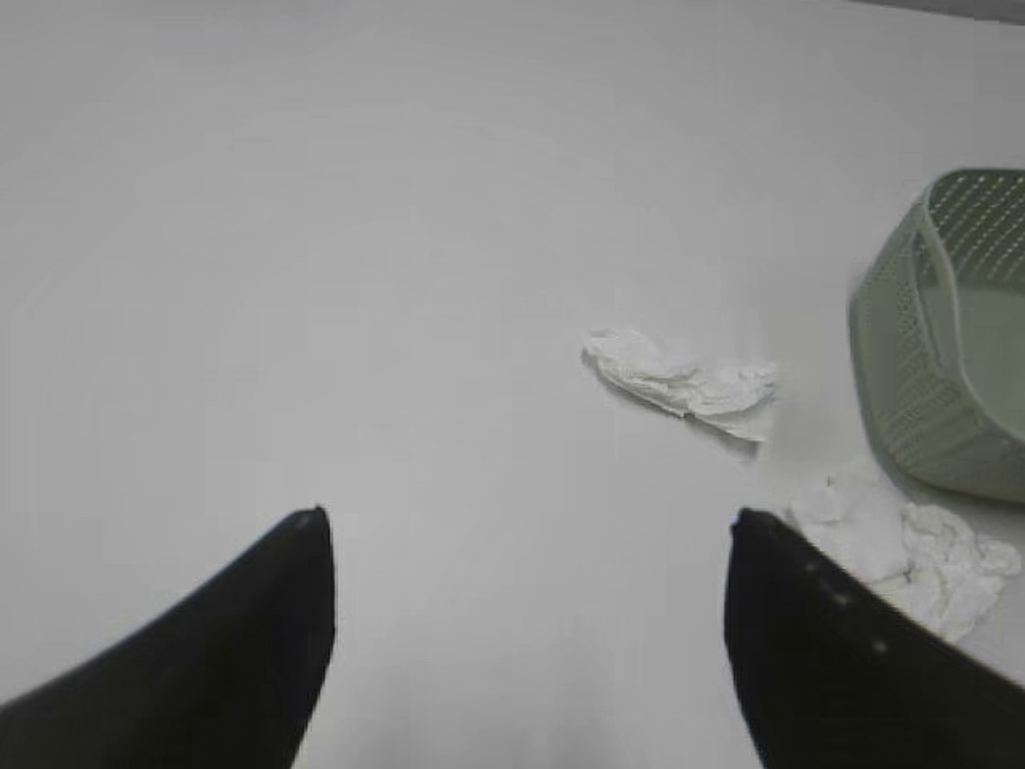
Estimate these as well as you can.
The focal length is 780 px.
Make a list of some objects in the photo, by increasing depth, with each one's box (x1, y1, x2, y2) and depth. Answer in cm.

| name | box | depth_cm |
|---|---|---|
| green plastic basket | [850, 170, 1025, 501] | 38.4 |
| crumpled white tissue | [788, 466, 1022, 642] | 38.9 |
| crumpled white tissue | [585, 330, 777, 442] | 40.7 |

